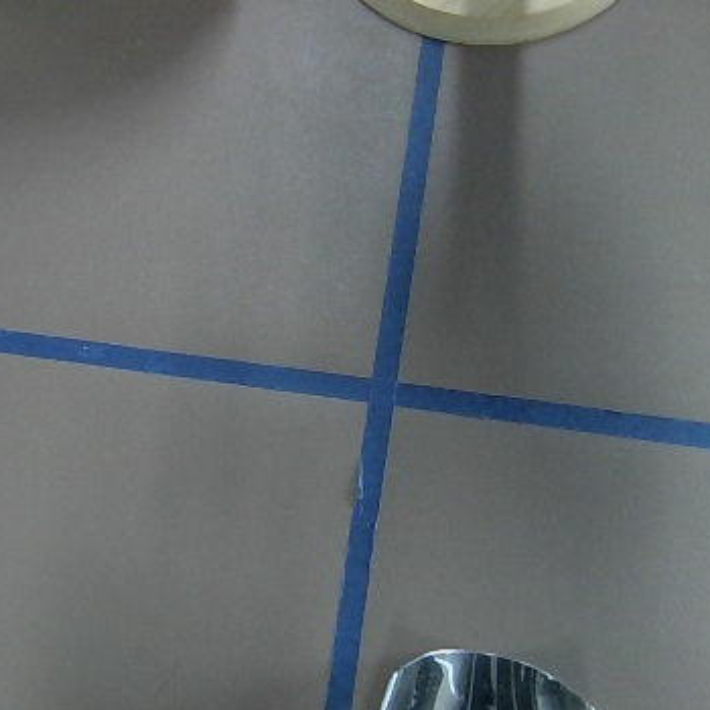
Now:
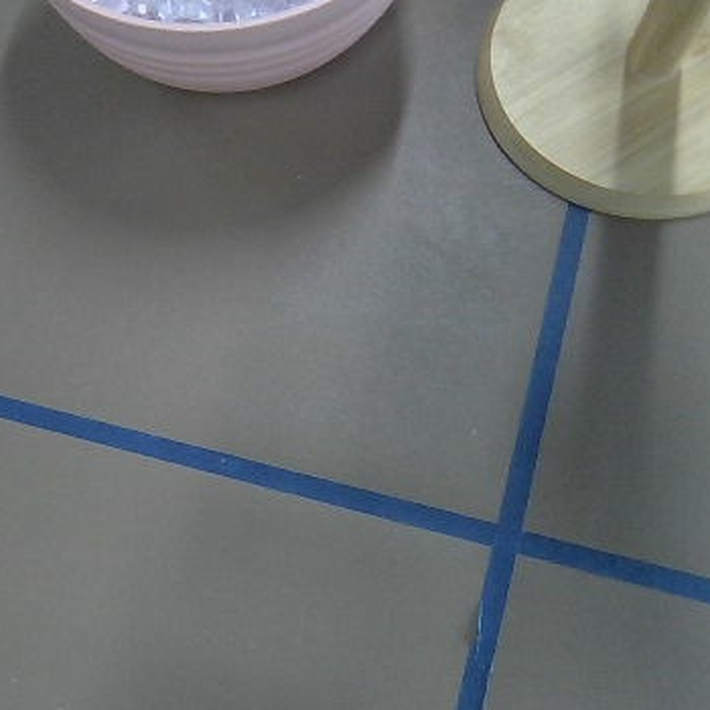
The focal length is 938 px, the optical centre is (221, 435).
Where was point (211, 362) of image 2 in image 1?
[64, 247]
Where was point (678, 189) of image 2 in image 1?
[532, 7]
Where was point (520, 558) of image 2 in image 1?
[397, 411]
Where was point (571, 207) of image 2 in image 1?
[425, 41]
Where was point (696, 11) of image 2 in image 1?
out of view
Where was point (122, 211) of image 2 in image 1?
out of view
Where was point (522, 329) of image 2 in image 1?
[383, 175]
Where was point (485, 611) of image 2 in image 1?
[366, 469]
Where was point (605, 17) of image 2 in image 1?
out of view
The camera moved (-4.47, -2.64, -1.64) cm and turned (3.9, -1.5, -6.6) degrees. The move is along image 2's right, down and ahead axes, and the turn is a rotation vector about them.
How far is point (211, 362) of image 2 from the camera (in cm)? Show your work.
In image 1: (64, 247)
Lens distortion: small
With the camera's turn undone = (64, 247) rotated by (-3.9, 1.5, 6.6) degrees = (109, 298)
Shift in x = 109 − 211 = -102 px
Pixels from centre = 109 − 221 = -112 px
Depth = (focal length × move right − pixels from centre × move ahead) ÷ shift = (938 × (-4.47) − (-112) × (-1.64)) ÷ (-102) = (-4192.86 − 183.68) ÷ (-102) = -4376.54 ÷ (-102) = 42.9 cm
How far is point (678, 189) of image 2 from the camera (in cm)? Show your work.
In image 1: (532, 7)
Lens distortion: small
With the camera's turn undone = (532, 7) rotated by (-3.9, 1.5, 6.6) degrees = (594, 117)
Shift in x = 594 − 678 = -84 px
Pixels from centre = 594 − 221 = 373 px
Depth = (focal length × move right − pixels from centre × move ahead) ÷ shift = (938 × (-4.47) − 373 × (-1.64)) ÷ (-84) = (-4192.86 − (-611.72)) ÷ (-84) = -3581.14 ÷ (-84) = 42.6 cm
